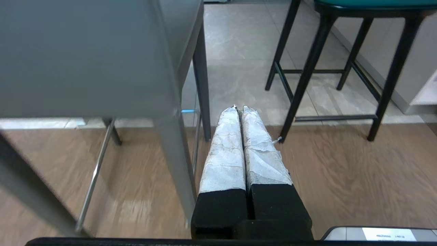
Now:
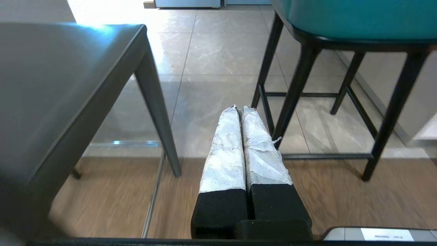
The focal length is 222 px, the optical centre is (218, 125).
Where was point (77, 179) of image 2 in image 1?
[119, 145]
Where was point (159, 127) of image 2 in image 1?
[201, 89]
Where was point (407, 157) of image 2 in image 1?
[406, 122]
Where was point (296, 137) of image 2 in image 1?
[308, 108]
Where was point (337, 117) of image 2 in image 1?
[342, 92]
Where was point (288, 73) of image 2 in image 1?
[296, 58]
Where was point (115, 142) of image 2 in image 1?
hidden
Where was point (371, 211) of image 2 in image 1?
[376, 164]
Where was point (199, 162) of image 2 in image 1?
hidden
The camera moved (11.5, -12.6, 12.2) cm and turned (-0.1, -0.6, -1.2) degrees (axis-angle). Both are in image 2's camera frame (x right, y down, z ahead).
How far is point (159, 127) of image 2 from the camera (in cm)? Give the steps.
Match in image 1: (201, 89)
Lens distortion: small
With the camera's turn undone = (201, 89) rotated by (0.1, 0.6, 1.2) degrees = (204, 88)
Disparity in x = 204 - 159 = 45 px
Pixels from centre = 204 - 218 = -14 px
Depth = (focal length * move right - pixels from centre * move ahead) / disparity = (222 * 11.5 - (-14) * 12.2) / 45 = (2553 - (-170.8)) / 45 = 2723.8 / 45 = 60.5 cm
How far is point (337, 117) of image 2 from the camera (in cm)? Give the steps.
Match in image 1: (342, 92)
Lens distortion: small
With the camera's turn undone = (342, 92) rotated by (0.1, 0.6, 1.2) degrees = (346, 94)
Disparity in y = 94 - 117 = -23 px
Pixels from centre = 94 - 125 = -31 px
Depth = (focal length * move down - pixels from centre * move ahead) / disparity = (222 * (-12.6) - (-31) * 12.2) / (-23) = (-2797.2 - (-378.2)) / (-23) = -2419 / (-23) = 105.2 cm
